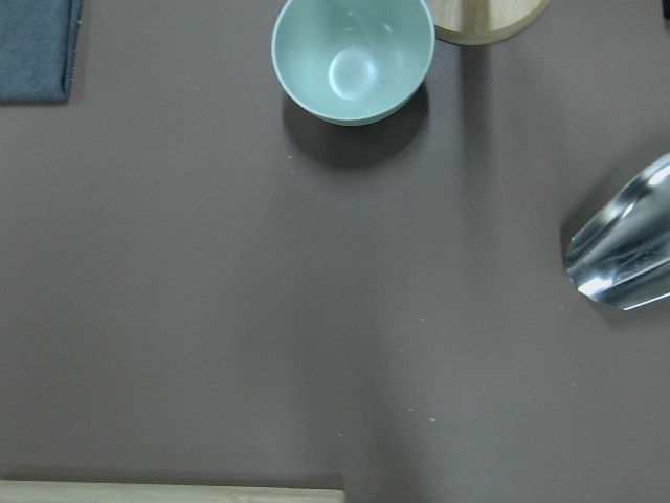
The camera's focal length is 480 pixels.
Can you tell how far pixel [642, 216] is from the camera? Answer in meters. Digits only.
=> 0.377
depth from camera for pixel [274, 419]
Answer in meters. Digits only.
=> 0.422
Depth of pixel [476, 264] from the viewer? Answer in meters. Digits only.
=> 0.415
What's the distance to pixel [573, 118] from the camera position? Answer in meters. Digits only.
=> 0.418
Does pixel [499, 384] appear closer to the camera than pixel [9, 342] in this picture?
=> yep
